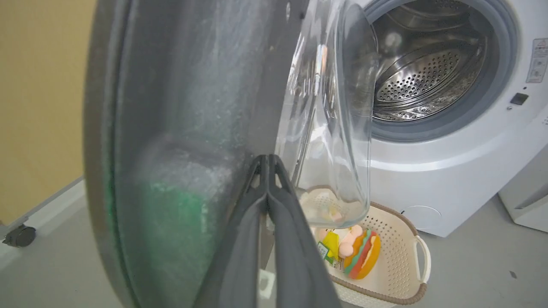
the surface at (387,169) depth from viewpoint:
55.8 centimeters
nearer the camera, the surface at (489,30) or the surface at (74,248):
the surface at (489,30)
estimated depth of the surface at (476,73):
41.4 centimeters
